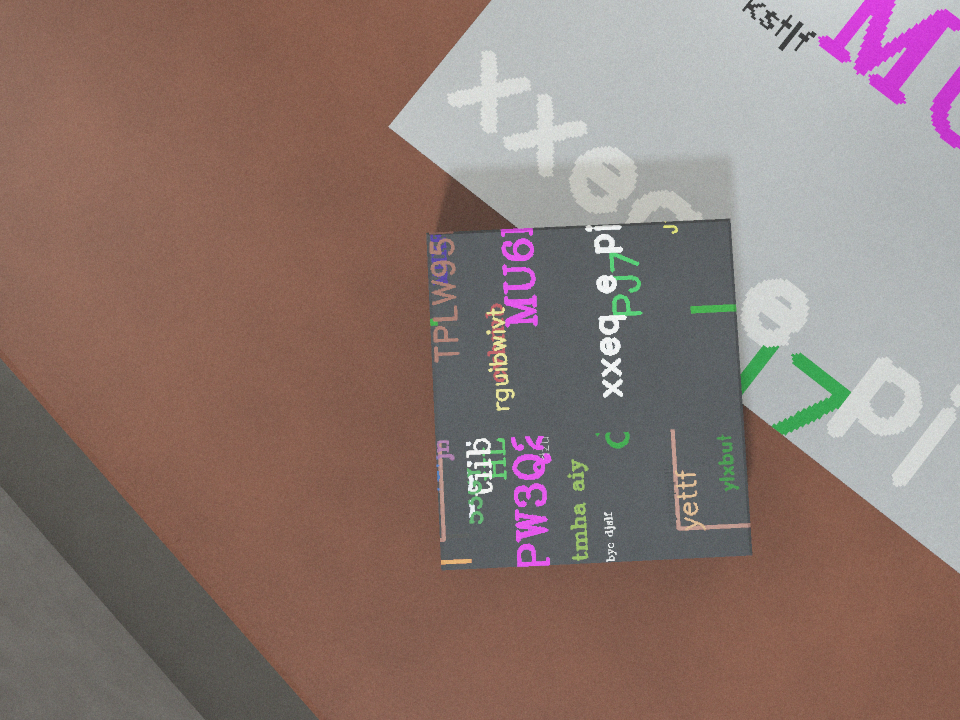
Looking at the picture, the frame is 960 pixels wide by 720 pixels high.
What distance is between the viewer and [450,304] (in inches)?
12.91

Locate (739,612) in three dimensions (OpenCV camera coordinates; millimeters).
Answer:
(66, 65, 351)

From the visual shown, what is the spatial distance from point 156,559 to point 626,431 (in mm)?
1013

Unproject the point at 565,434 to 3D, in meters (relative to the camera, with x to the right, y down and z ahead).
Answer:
(0.020, 0.018, 0.325)

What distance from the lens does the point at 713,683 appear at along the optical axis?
1.147 feet

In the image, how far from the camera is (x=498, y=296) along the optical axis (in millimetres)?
328

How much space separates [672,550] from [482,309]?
7.2 centimetres

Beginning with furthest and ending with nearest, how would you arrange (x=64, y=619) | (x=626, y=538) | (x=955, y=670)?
1. (x=64, y=619)
2. (x=955, y=670)
3. (x=626, y=538)

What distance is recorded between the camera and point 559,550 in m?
0.323

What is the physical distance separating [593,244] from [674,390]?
0.131 ft

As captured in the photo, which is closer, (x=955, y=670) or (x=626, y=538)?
(x=626, y=538)

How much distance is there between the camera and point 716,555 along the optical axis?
323 mm

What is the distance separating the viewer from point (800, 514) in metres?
0.354

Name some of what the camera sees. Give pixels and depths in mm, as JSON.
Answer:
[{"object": "box", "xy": [587, 394], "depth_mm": 326}]

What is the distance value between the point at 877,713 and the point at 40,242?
0.248 m

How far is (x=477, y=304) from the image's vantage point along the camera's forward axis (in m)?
0.328

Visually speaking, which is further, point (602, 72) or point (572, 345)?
point (602, 72)

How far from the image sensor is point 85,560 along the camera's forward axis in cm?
126.7
